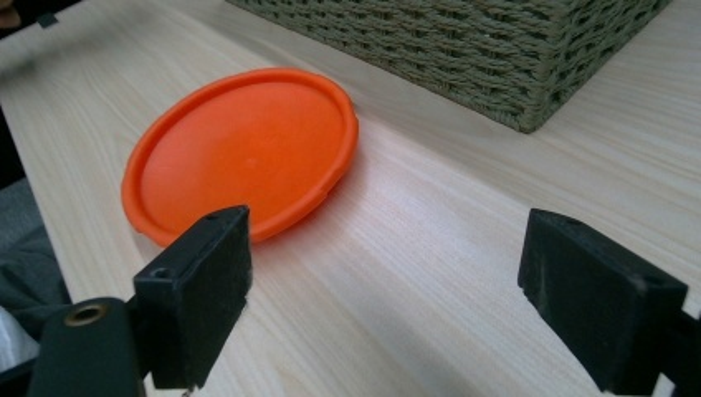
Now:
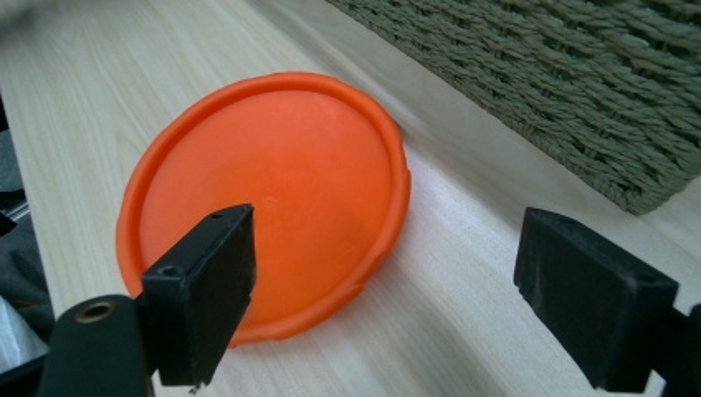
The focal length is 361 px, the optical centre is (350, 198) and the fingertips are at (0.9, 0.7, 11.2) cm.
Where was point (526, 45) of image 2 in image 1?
[428, 19]
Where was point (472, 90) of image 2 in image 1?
[402, 68]
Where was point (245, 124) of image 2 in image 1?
[224, 111]
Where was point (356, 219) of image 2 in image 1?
[319, 159]
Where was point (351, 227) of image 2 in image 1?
[315, 164]
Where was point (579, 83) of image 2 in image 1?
[465, 39]
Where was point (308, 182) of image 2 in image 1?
[280, 144]
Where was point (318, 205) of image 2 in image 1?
[289, 157]
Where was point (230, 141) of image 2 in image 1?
[212, 124]
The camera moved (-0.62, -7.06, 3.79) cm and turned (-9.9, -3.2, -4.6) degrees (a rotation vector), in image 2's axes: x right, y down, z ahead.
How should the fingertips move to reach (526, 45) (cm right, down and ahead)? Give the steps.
In image 1: (428, 19)
Lens distortion: small
With the camera's turn undone = (428, 19) rotated by (9.9, 3.2, 4.6) degrees = (478, -62)
Parallax in y = -62 - 45 = -107 px
Pixels from centre = -62 - 198 = -260 px
Depth = (focal length * move down - pixels from centre * move ahead) / parallax = (361 * (-7.06) - (-260) * 3.79) / (-107) = (-2548.66 - (-985.4)) / (-107) = -1563.26 / (-107) = 14.6 cm
Right of the camera = (x - centre x) * depth / focal length = (526 - 350) * 14.6 / 361 = 7.1 cm
Down from the camera = (y - centre y) * depth / focal length = (45 - 198) * 14.6 / 361 = -6.2 cm
Offset = (right, down, depth) - fingertips = (7.1, -6.2, 14.6) - (0.9, 0.7, 11.2) = (6.2, -6.9, 3.4) cm
Between the fingers? no
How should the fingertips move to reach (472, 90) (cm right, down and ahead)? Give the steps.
In image 1: (402, 68)
Lens distortion: small
With the camera's turn undone = (402, 68) rotated by (9.9, 3.2, 4.6) degrees = (442, -4)
Parallax in y = -4 - 90 = -94 px
Pixels from centre = -4 - 198 = -202 px
Depth = (focal length * move down - pixels from centre * move ahead) / parallax = (361 * (-7.06) - (-202) * 3.79) / (-94) = (-2548.66 - (-765.58)) / (-94) = -1783.08 / (-94) = 19.0 cm
Right of the camera = (x - centre x) * depth / focal length = (472 - 350) * 19.0 / 361 = 6.4 cm
Down from the camera = (y - centre y) * depth / focal length = (90 - 198) * 19.0 / 361 = -5.7 cm
Offset = (right, down, depth) - fingertips = (6.4, -5.7, 19.0) - (0.9, 0.7, 11.2) = (5.5, -6.4, 7.8) cm
Between the fingers? no
